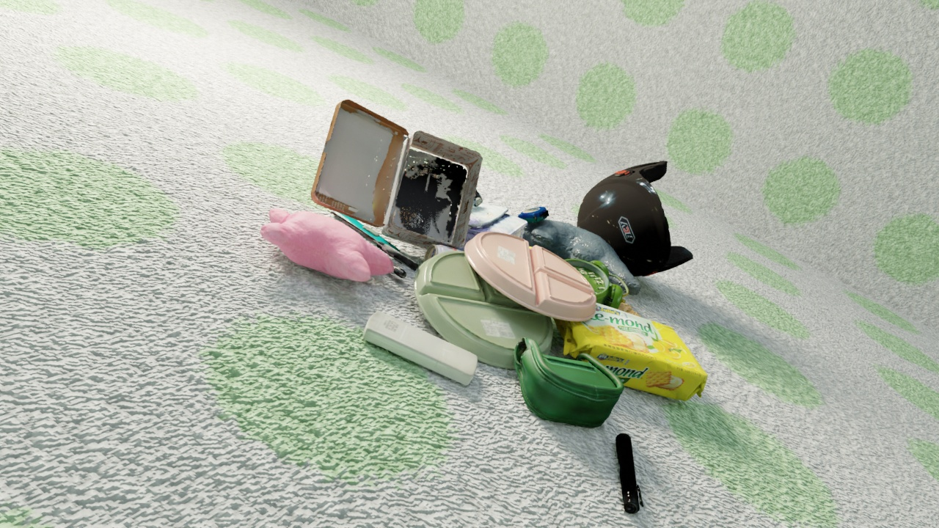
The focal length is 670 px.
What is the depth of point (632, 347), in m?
1.03
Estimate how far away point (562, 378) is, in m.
0.85
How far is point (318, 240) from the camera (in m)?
0.92
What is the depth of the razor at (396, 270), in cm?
104.6
